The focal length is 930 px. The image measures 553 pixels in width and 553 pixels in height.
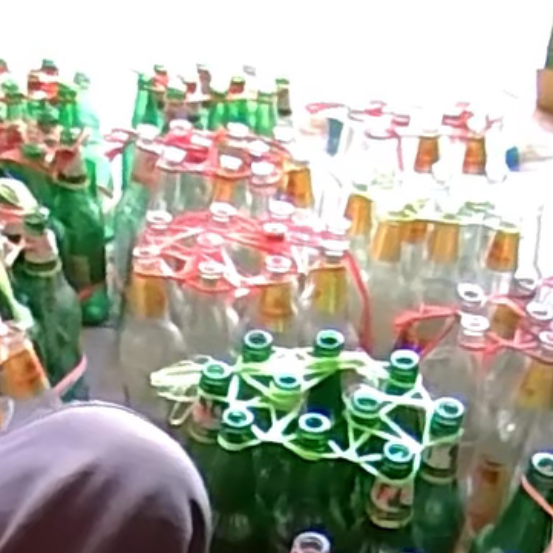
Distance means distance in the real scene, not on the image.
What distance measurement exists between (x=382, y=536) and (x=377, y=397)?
119 mm

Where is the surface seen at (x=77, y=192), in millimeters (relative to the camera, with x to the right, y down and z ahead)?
(-253, -104, 1212)

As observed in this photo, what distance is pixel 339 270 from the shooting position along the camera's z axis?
3.141ft

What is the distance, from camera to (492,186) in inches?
46.12

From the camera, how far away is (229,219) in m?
1.034

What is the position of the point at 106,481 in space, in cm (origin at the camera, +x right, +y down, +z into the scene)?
(-7.7, 9.3, 41.2)

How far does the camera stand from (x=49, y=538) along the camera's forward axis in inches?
15.67

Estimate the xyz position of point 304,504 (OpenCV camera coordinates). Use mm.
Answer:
(24, 201, 796)

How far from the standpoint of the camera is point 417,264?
116.1 centimetres

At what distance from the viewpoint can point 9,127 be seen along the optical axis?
1.200m

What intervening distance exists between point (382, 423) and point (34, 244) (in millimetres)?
444

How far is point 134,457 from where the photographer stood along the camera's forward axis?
0.430 meters

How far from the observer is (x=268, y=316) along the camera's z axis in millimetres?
953

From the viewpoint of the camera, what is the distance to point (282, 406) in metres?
0.776

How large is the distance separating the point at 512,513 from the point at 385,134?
0.686m
